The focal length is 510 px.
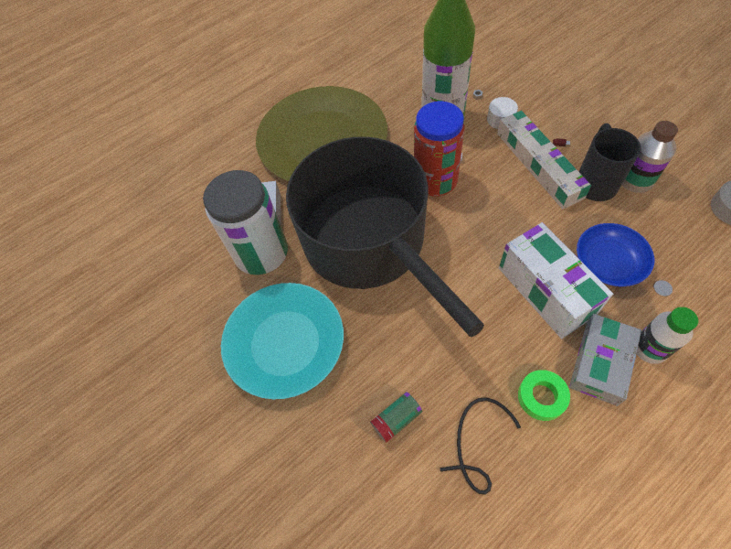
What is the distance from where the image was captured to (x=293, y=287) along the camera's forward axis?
760 mm

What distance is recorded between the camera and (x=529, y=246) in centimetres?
70.8

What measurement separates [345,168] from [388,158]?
7.5 cm

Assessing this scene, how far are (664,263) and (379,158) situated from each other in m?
0.45

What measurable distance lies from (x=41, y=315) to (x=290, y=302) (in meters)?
0.39

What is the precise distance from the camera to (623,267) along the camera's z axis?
2.475 ft

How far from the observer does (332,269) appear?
2.417 feet

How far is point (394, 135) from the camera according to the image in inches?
36.14

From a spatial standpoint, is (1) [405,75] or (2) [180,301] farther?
(1) [405,75]

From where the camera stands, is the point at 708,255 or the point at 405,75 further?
the point at 405,75

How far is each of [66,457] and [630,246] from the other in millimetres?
848

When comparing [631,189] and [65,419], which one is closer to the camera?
[65,419]

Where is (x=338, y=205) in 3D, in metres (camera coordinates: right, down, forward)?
(-0.044, -0.114, 0.848)

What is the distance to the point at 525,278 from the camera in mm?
713

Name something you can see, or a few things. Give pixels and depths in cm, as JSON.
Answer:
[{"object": "pot", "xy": [365, 213], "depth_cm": 83.6}, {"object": "bottle", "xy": [666, 335], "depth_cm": 62.7}, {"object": "box", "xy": [606, 360], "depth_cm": 66.0}]

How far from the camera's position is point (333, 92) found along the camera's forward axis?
962 mm

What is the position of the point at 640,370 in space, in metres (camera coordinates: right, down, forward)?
(0.367, 0.127, 0.684)

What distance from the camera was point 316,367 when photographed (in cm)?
70.8
